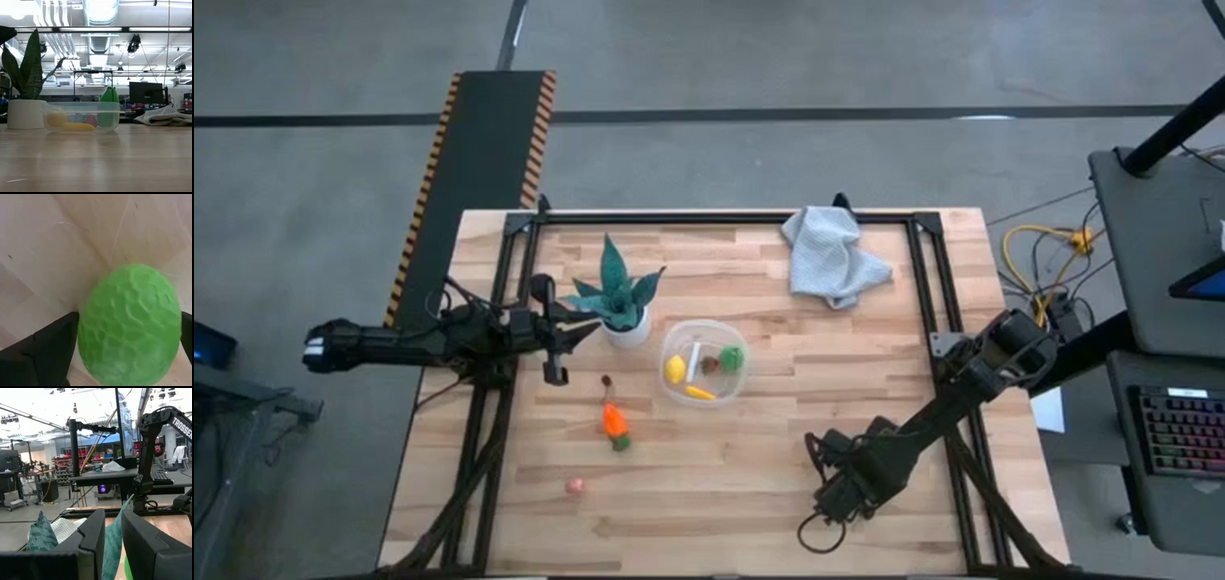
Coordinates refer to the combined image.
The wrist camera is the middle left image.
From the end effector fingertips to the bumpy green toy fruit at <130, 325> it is 1.2in.
